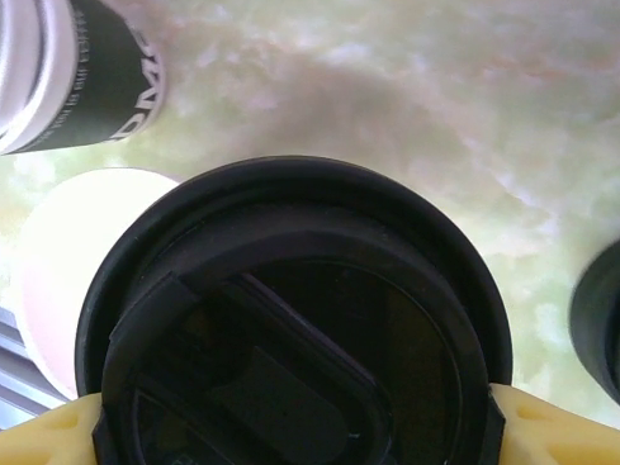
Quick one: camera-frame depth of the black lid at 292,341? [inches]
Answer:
3.2 in.
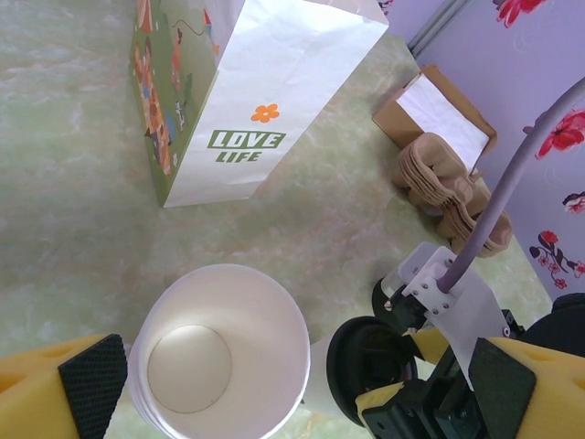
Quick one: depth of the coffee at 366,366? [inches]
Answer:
11.2 in.
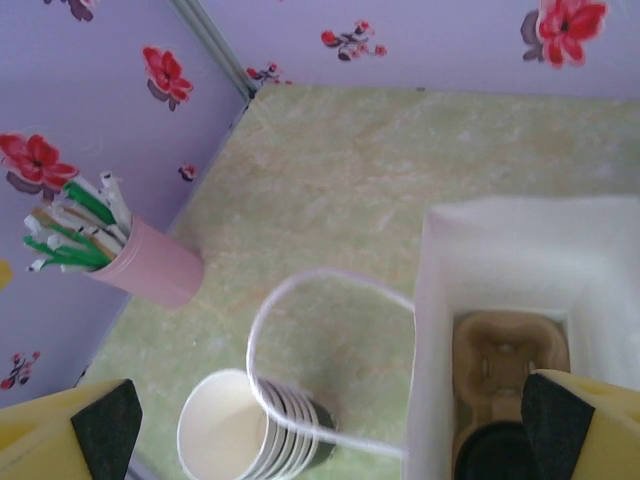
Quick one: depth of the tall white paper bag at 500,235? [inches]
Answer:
10.3 in.
